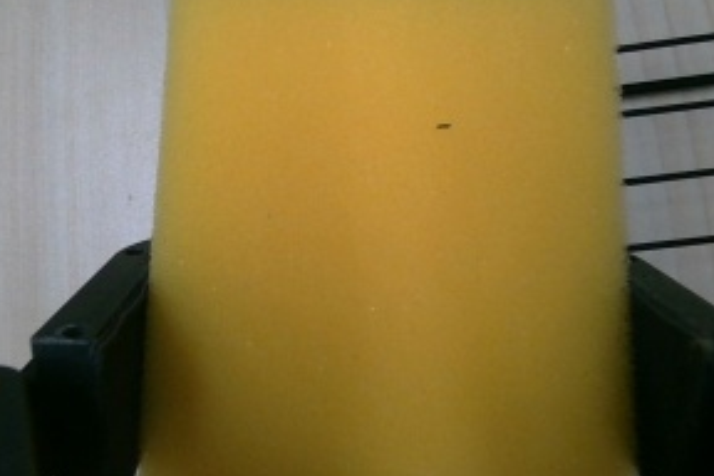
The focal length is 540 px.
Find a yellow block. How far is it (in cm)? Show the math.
Pixel: (387, 345)
Endpoints: (154, 244), (623, 244)
Size in pixels = 623 - 154 = 469 px
Actual size ≈ 6.6 cm
Depth = focal length × actual size / size in pixels = 540 × 6.6 / 469 = 7.6 cm
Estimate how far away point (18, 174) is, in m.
0.19
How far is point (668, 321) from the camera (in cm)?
7.0
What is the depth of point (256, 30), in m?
0.07
